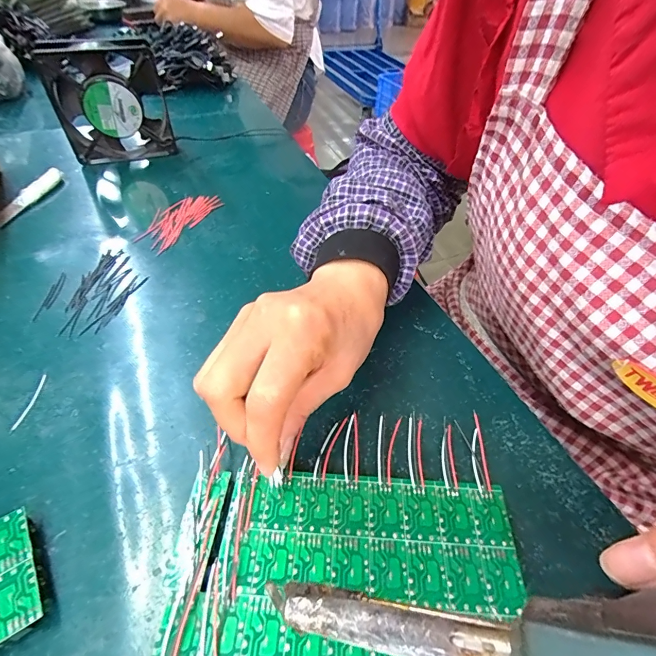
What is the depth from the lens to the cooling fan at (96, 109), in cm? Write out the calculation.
Opposite edges: (35, 45), (177, 152)
Real size across the line of sight ~ 21.4 cm
Size in the image = sqrt((177 - 35)**2 + (152 - 45)**2) = 178 px
Focal length ~ 380 px
Depth = focal length * real size / size in the image = 380 * 21.4 / 178 = 45.7 cm
